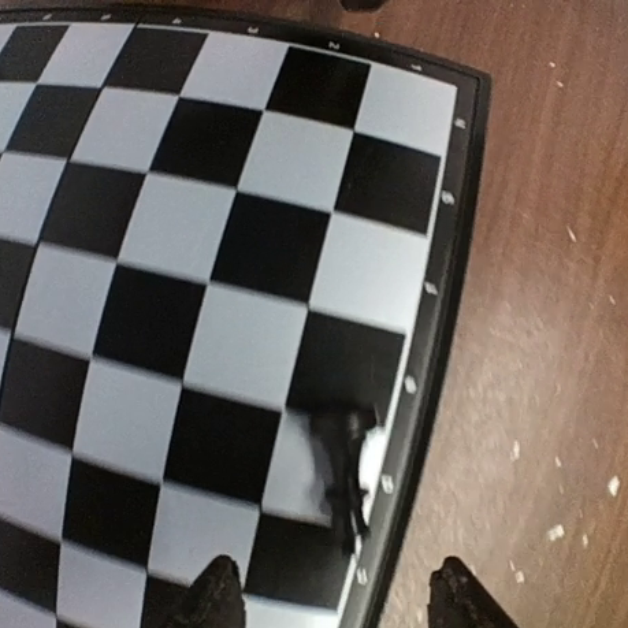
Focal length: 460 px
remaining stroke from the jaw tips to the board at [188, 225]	7.6 centimeters
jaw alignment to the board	Left 4.7 centimeters, then up 6.4 centimeters
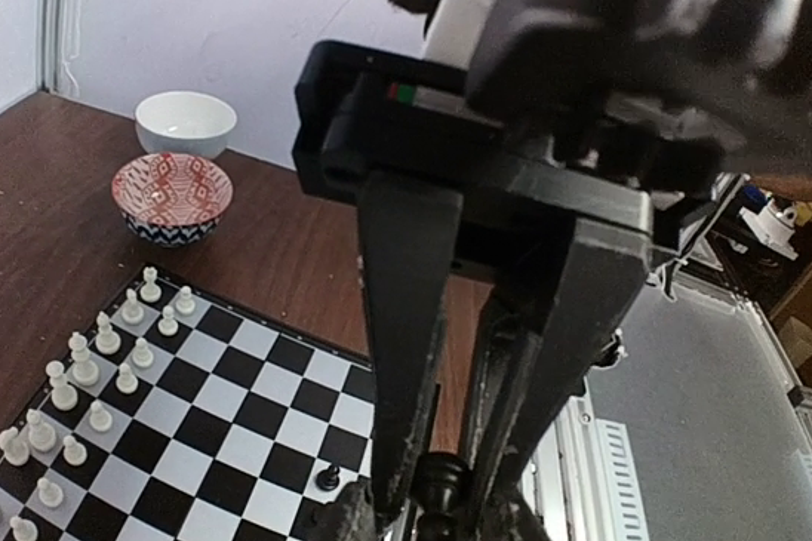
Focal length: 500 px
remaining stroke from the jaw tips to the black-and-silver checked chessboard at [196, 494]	11.4 centimeters
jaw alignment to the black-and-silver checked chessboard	Left 14.7 centimeters, then down 16.7 centimeters
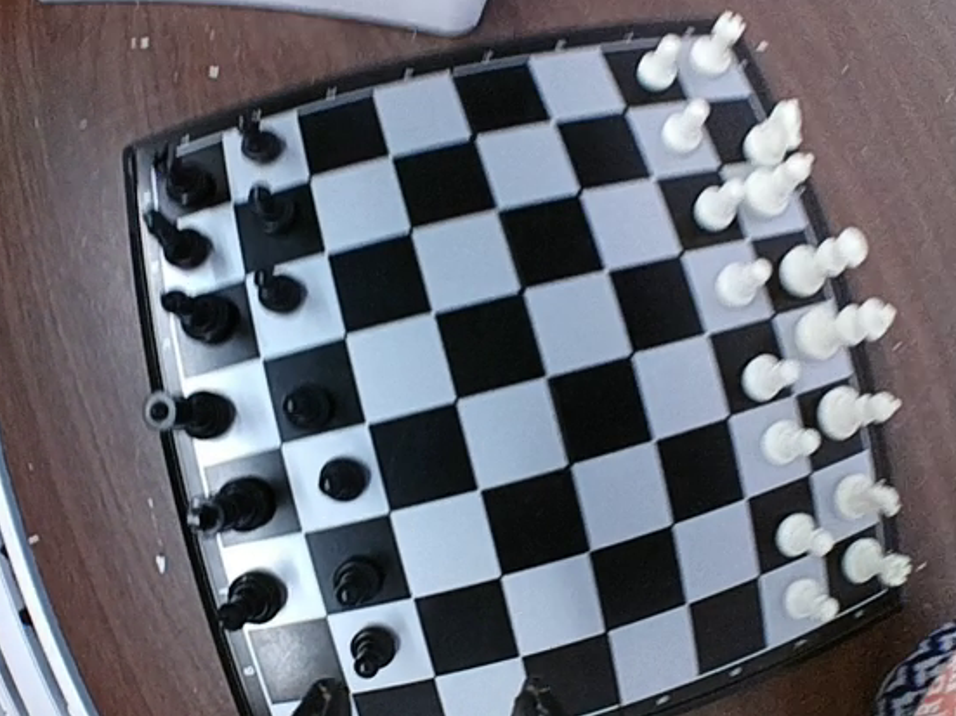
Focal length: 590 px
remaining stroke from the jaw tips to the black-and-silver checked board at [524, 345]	12.8 centimeters
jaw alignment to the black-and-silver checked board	Right 3.4 centimeters, then up 2.0 centimeters
